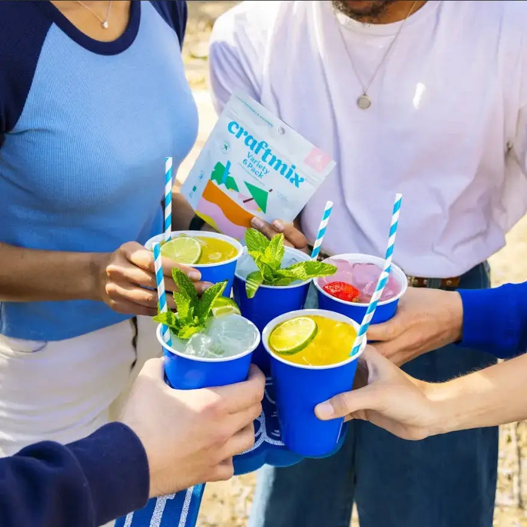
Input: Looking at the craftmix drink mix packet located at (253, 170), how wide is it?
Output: 0.141 m
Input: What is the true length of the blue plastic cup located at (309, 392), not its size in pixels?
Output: 0.131 m
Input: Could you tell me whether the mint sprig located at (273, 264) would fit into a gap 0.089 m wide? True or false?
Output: True
